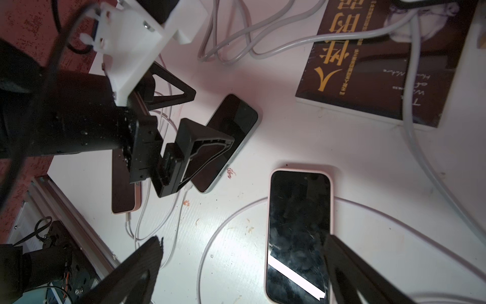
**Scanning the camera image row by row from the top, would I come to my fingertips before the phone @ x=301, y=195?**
no

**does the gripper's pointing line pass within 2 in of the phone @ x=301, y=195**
no

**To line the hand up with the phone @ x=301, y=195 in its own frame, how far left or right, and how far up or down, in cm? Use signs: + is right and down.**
(7.3, 5.2)

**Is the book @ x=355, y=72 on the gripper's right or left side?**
right

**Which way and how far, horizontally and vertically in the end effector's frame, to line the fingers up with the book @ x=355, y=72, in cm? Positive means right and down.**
(13.9, -7.3)

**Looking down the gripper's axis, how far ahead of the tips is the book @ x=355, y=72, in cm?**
16.2

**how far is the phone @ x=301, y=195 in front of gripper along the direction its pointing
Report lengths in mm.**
99

